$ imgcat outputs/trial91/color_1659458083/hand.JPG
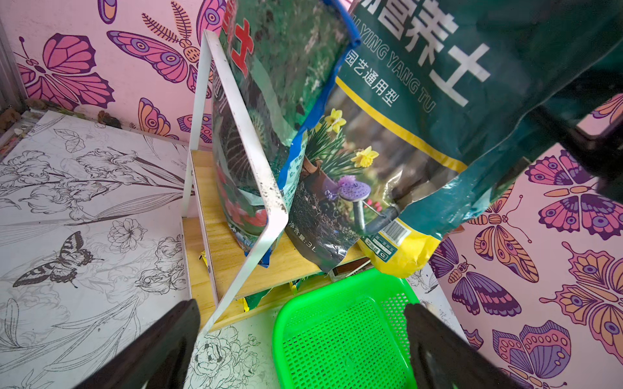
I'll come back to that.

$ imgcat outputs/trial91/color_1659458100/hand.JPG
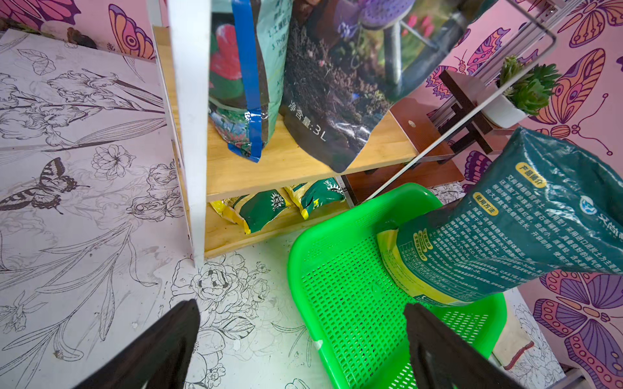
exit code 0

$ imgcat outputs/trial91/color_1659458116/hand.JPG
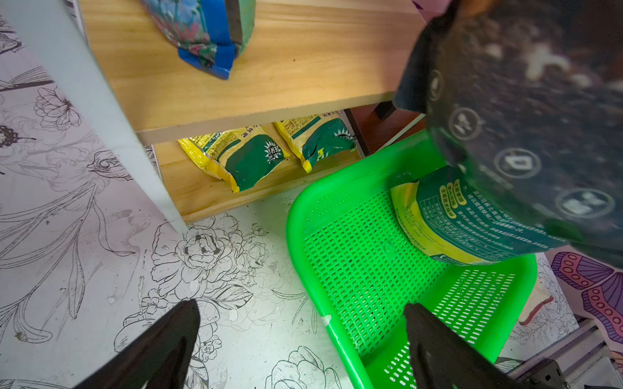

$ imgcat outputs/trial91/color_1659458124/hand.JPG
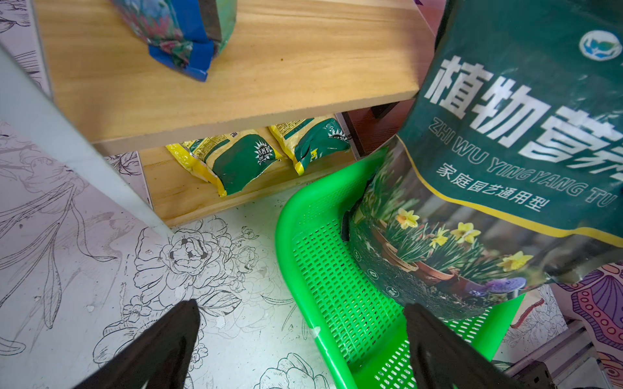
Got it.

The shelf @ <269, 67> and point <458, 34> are 12.7 centimetres apart.
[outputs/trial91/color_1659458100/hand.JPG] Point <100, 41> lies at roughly 46.1 centimetres from the camera.
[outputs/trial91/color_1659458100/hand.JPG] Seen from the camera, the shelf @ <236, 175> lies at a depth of 18.2 centimetres.
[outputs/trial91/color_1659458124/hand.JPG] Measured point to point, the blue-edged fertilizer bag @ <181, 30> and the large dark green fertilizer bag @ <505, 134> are 19.1 centimetres apart.
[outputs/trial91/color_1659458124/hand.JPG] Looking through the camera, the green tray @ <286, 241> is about 21.6 centimetres away.
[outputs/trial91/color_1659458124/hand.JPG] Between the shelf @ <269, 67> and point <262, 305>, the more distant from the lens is point <262, 305>.
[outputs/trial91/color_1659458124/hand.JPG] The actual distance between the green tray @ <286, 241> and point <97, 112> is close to 16.4 centimetres.
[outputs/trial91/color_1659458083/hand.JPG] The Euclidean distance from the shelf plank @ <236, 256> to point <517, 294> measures 80.7 centimetres.
